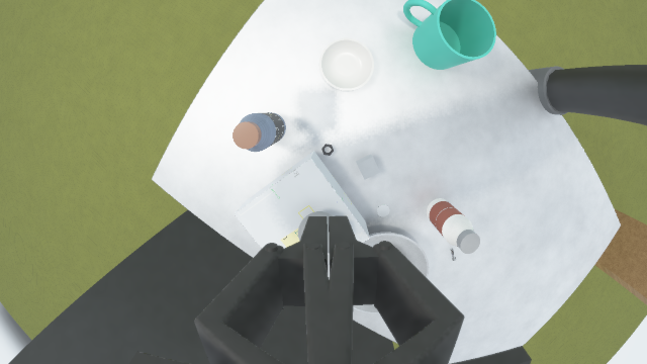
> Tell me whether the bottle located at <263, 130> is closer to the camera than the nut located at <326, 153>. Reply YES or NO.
YES
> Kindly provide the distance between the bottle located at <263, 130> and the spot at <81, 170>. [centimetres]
about 181.5 centimeters
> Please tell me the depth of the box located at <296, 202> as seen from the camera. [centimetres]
about 38.8 centimeters
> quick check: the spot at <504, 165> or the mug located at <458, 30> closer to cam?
the mug located at <458, 30>
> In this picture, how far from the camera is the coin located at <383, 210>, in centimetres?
about 45.6 centimeters
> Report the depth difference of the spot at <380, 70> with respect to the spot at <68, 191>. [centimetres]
about -101.3 centimeters
